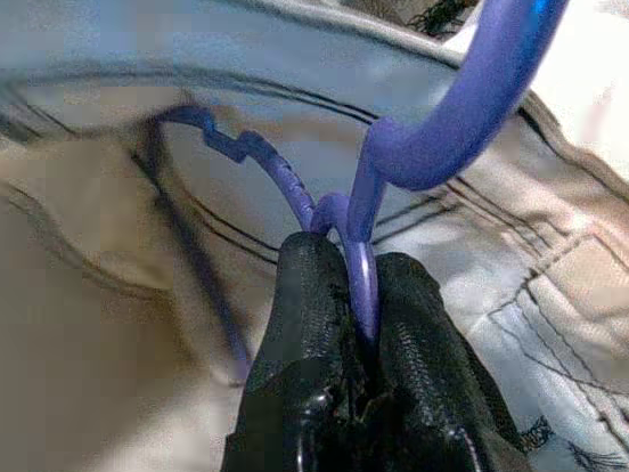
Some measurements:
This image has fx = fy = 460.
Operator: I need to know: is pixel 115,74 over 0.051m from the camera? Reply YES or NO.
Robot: YES.
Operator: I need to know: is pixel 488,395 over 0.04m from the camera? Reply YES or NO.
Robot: YES.
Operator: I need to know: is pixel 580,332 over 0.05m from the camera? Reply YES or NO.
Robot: YES.
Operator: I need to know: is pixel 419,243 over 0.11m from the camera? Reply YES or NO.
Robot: YES.
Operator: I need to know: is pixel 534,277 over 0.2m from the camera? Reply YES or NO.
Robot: NO.
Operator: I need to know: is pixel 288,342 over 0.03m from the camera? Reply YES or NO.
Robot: YES.
